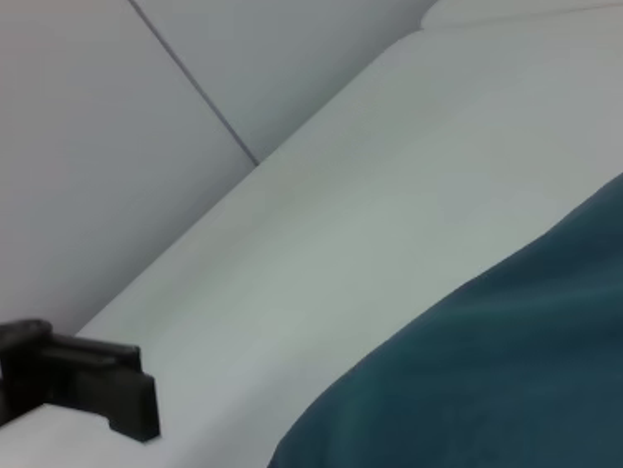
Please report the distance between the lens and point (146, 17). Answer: About 83.7 cm from the camera.
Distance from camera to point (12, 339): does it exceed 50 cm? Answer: No.
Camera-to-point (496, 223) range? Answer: Maybe 52.8 cm.
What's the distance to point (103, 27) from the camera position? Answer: Depth: 82.3 cm.
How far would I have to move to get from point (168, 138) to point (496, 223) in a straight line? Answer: Roughly 40.7 cm in a straight line.
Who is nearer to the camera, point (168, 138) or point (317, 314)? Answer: Point (317, 314), it seems.
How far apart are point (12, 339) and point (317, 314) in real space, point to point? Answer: Around 24.4 cm.
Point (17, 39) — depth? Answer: It's about 79.9 cm away.
